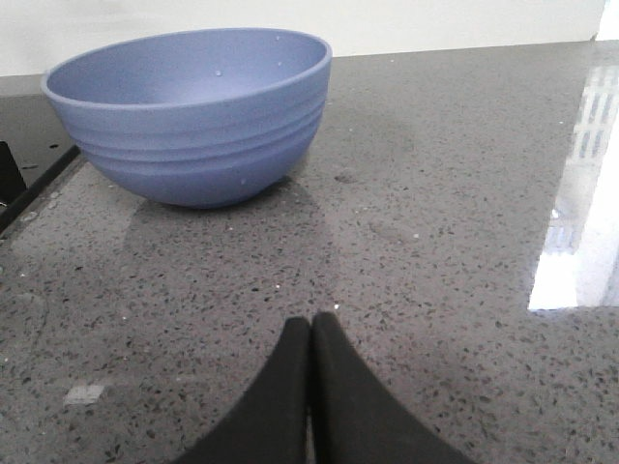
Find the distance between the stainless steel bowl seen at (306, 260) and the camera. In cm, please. not visible
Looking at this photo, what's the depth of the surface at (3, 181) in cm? 29.8 centimetres
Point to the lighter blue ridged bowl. (188, 117)
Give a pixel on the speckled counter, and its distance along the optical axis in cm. (434, 241), 22.8 centimetres
